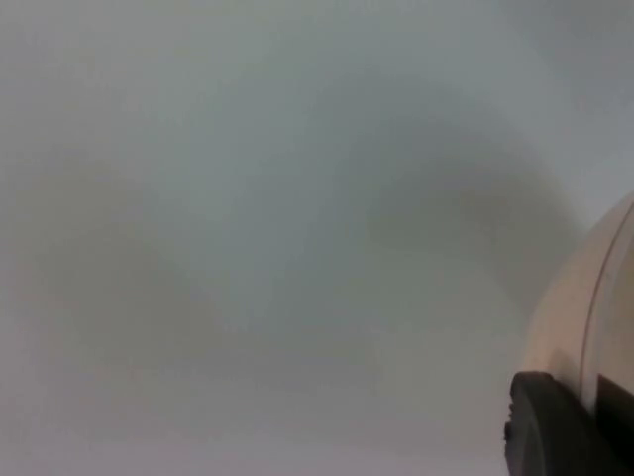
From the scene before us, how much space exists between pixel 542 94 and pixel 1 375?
257 mm

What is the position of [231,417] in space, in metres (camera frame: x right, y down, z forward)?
(-0.036, 0.069, 0.248)

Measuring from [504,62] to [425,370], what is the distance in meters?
0.140

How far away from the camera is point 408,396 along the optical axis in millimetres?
254

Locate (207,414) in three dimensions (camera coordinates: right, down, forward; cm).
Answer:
(-4.6, 6.7, 24.8)

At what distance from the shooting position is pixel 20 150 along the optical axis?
0.256m

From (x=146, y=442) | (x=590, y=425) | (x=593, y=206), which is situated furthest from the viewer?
(x=593, y=206)

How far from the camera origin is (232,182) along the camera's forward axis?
259mm

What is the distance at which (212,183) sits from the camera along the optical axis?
0.849ft

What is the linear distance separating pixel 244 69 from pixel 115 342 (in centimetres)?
12.8

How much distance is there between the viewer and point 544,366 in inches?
4.81

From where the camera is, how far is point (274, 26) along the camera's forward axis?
0.269m

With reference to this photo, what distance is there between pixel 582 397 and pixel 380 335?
0.495 feet

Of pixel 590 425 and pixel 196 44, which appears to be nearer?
pixel 590 425

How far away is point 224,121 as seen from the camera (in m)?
0.263

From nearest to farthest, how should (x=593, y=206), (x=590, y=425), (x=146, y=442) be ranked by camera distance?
(x=590, y=425), (x=146, y=442), (x=593, y=206)

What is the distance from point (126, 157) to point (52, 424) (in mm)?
112

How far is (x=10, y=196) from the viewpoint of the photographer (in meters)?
0.253

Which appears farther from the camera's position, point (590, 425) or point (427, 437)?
point (427, 437)

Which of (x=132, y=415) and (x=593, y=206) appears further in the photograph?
(x=593, y=206)

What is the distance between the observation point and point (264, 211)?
25.9 cm

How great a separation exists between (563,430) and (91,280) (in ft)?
0.674

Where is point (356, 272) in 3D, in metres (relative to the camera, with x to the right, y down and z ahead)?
(0.015, 0.010, 0.258)
